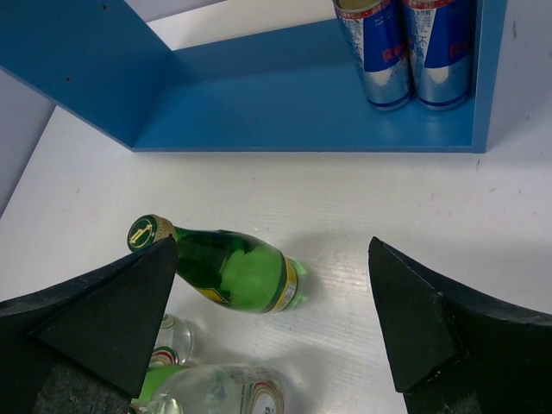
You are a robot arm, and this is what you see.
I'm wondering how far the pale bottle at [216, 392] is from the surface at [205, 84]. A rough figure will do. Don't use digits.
forty-four centimetres
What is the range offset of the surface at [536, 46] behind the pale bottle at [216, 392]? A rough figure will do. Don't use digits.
ten centimetres
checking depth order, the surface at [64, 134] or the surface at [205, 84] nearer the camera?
the surface at [205, 84]
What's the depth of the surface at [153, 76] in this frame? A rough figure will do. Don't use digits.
fifty-seven centimetres
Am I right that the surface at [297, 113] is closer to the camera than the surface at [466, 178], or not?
no
